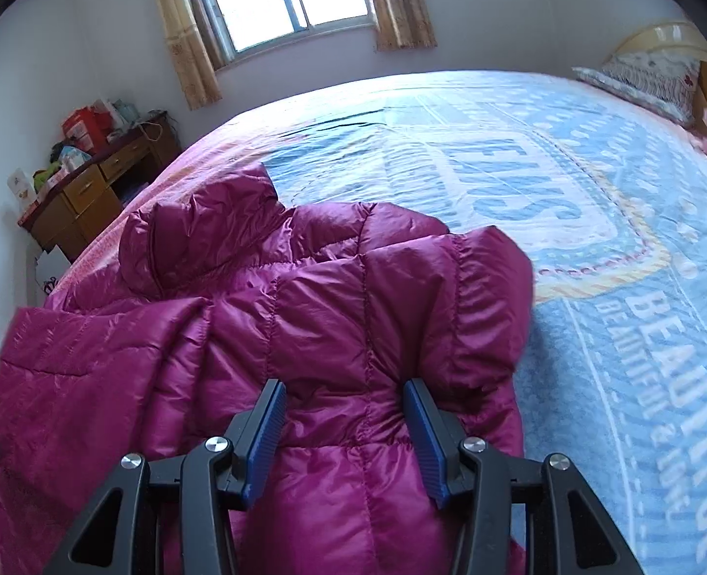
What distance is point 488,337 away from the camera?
0.098 metres

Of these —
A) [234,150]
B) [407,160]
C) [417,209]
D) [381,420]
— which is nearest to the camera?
[381,420]

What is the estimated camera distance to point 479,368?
0.096m

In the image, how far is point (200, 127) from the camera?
166.0 centimetres

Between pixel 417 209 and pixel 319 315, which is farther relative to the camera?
pixel 417 209

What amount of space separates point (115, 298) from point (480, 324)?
282mm

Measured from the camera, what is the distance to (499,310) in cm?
10.0

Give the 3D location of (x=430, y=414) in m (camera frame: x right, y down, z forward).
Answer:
(0.024, 0.039, 0.085)

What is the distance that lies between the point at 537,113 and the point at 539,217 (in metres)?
0.350

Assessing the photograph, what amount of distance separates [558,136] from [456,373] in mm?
380

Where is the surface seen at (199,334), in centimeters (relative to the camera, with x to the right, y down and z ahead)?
(-7.5, 2.2, 13.2)

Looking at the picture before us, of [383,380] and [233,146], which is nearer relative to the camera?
[383,380]

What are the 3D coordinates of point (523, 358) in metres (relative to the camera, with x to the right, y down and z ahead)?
(0.079, 0.032, 0.122)

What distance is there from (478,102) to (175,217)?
534 millimetres

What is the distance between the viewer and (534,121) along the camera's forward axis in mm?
341

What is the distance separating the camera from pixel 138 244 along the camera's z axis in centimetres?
22.0

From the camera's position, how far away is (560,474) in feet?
0.173

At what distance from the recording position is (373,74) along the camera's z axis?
4.907 ft

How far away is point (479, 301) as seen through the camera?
0.105m

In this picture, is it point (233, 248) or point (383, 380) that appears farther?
point (233, 248)

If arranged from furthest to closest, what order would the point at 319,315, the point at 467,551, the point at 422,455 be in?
the point at 319,315
the point at 422,455
the point at 467,551

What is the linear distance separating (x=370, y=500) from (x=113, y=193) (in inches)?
69.91

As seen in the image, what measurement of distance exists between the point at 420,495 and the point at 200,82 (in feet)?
6.801
